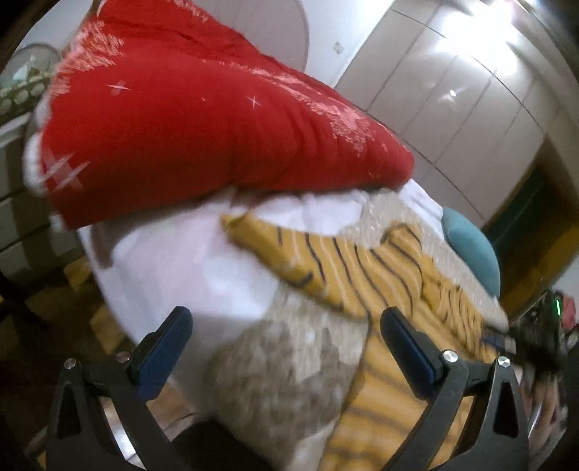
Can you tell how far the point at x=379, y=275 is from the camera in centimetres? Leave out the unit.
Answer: 26.5
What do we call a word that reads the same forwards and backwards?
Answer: It's called a palindrome.
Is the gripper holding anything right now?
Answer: No, it looks empty.
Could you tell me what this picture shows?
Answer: A wrist camera looks past two dark gripper pads at a bed with a striped yellow garment laid out on it, a big red patterned cushion or bedding behind, and a teal cushion off to the side.
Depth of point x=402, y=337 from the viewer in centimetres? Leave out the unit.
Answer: 8.0
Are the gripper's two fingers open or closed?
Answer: Open.
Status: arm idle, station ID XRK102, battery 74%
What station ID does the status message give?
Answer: XRK102
